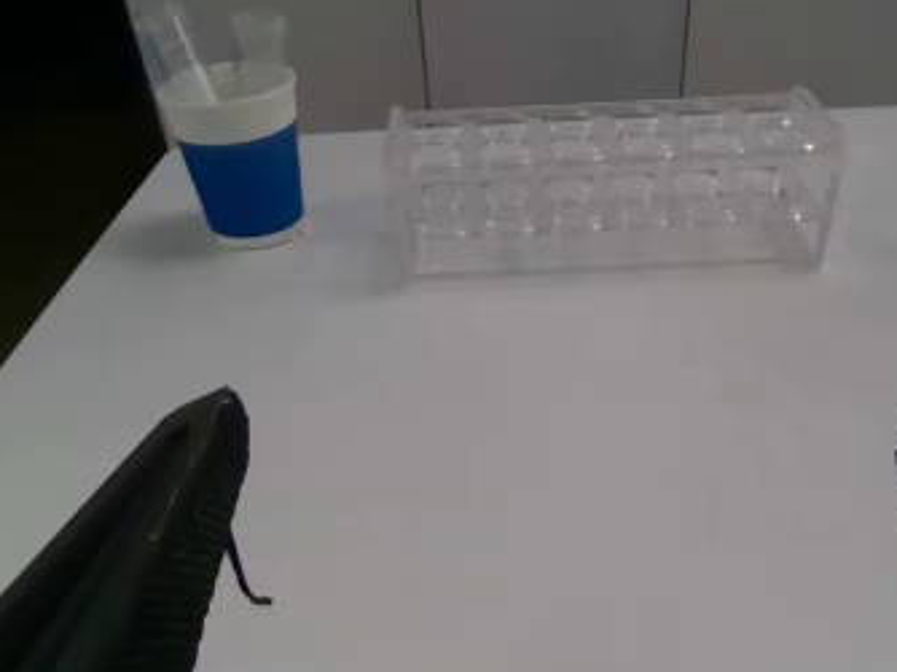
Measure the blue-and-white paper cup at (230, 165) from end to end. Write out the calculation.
True span: about 10.4 cm
Opposite edges: (224, 66), (236, 245)
Span in pixels = sqrt((236 - 224)^2 + (245 - 66)^2) = 179 px
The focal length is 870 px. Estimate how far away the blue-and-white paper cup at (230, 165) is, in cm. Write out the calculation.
Depth = focal length * true span / span in pixels = 870 * 10.4 / 179 = 50.5 cm
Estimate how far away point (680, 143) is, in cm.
47.1
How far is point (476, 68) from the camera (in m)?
1.318
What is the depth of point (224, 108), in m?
0.472
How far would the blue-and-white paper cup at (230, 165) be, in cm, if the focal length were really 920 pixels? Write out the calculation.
Depth = focal length * true span / span in pixels = 920 * 10.4 / 179 = 53.5 cm
